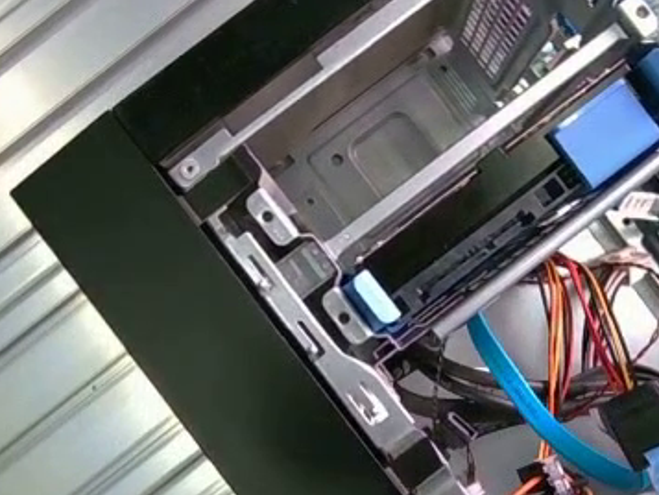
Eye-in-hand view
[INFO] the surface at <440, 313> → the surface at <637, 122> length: 3.2 inches.
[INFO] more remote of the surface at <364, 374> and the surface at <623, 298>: The surface at <623, 298>.
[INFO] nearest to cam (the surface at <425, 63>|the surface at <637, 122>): The surface at <637, 122>.
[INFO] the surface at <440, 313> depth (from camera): 8.7 inches.
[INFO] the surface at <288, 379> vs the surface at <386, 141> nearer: The surface at <288, 379>.
